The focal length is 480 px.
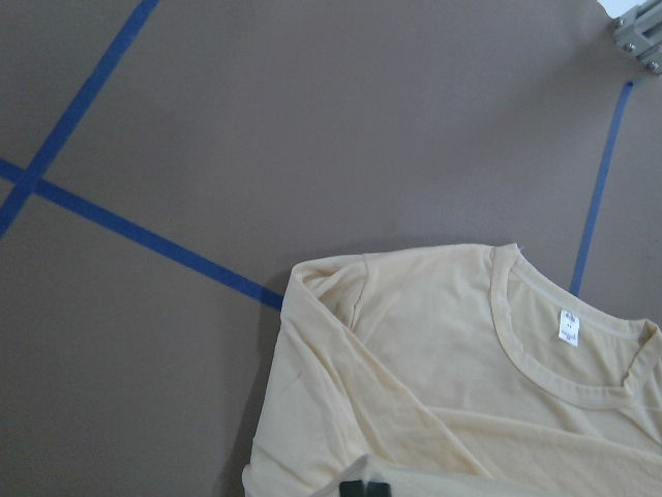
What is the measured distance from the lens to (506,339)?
379 millimetres

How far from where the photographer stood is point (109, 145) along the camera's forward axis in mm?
306

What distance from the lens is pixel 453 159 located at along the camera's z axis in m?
0.393

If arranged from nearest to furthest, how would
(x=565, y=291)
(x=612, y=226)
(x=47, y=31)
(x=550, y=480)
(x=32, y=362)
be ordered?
(x=32, y=362) → (x=47, y=31) → (x=550, y=480) → (x=565, y=291) → (x=612, y=226)

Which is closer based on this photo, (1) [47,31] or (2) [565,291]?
(1) [47,31]

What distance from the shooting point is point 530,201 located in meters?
0.412

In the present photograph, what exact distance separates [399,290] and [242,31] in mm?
221

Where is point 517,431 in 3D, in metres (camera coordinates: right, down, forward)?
(0.141, 0.137, 0.365)

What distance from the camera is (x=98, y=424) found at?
27.8 centimetres

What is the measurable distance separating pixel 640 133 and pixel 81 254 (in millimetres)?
505

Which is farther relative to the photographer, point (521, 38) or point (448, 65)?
point (521, 38)

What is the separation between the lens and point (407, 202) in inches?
14.64

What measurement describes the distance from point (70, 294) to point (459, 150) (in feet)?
0.994

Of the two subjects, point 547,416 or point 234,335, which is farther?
point 547,416

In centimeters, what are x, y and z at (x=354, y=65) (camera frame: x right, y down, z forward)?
(1.8, -14.5, 37.7)

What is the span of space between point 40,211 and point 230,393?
0.159 meters

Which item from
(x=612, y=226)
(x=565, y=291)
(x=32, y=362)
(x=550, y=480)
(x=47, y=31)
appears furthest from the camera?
(x=612, y=226)

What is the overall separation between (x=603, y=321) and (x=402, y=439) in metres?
0.217

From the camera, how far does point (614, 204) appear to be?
44.4cm

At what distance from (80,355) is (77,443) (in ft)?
0.161

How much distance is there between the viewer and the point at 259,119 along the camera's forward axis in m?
0.343

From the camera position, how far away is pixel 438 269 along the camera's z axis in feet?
1.212

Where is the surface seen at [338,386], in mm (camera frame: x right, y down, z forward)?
(5, 88, 315)
